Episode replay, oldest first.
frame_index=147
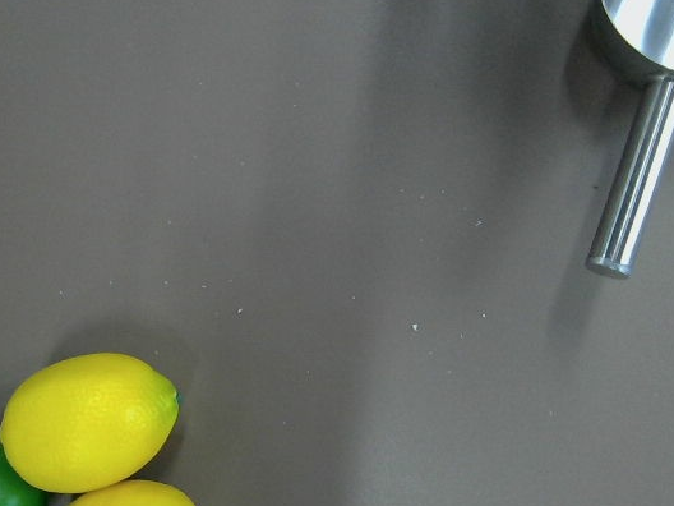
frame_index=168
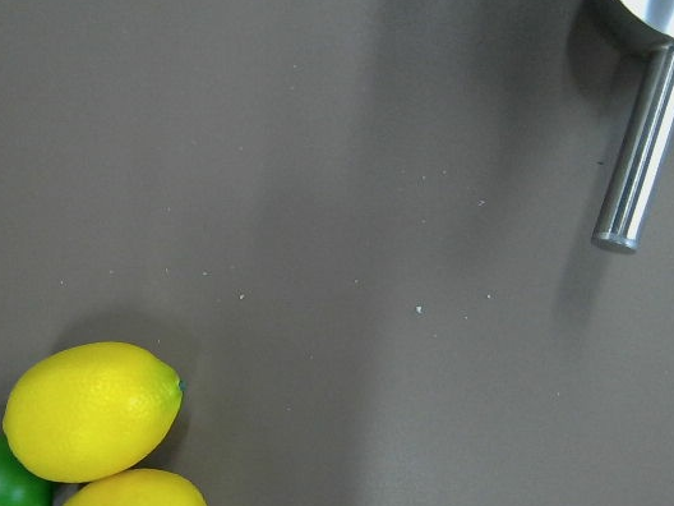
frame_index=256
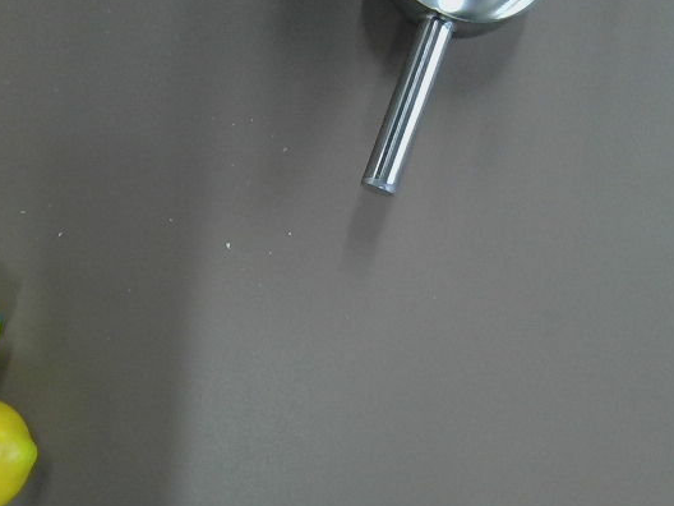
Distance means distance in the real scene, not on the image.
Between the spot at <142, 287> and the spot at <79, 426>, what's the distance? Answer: 3.6 inches
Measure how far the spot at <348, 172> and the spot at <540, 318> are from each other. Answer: 5.8 inches
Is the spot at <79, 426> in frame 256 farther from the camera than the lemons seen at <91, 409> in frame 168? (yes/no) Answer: yes
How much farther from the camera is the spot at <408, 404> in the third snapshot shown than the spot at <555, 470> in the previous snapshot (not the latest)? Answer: 2.0 inches
